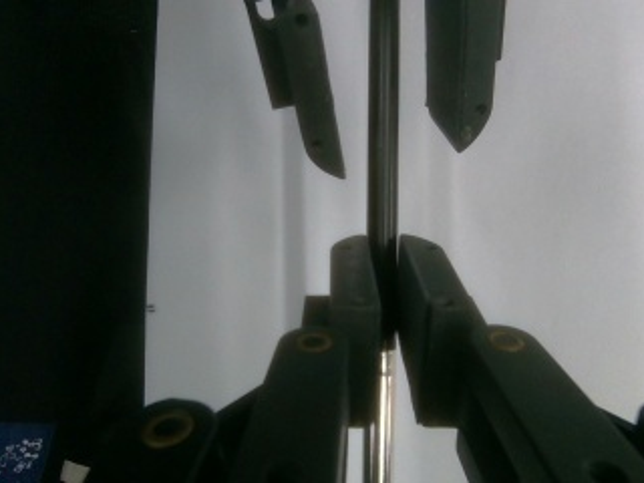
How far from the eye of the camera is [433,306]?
71 mm

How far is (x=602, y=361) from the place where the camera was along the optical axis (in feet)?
0.586

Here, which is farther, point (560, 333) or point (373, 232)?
point (560, 333)

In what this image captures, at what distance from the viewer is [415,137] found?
178mm

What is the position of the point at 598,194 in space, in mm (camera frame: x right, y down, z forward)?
(119, -20, 182)

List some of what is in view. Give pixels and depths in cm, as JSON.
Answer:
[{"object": "thin black rod", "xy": [381, 121], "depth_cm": 9.3}]

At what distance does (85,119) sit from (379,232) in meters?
0.146

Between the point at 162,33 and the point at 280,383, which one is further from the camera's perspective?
the point at 162,33

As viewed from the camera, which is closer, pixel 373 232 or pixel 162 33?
pixel 373 232

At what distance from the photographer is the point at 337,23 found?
17.7 cm

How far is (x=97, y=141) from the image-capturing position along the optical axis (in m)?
0.181

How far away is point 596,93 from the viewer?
184mm

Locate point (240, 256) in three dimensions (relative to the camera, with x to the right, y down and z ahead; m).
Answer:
(-0.031, 0.006, 0.171)

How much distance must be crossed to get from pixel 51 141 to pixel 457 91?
16.0 cm

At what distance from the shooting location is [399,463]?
0.172m

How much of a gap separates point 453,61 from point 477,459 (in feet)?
0.273

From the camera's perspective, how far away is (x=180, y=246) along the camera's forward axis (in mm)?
170

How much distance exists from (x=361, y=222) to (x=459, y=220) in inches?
1.61
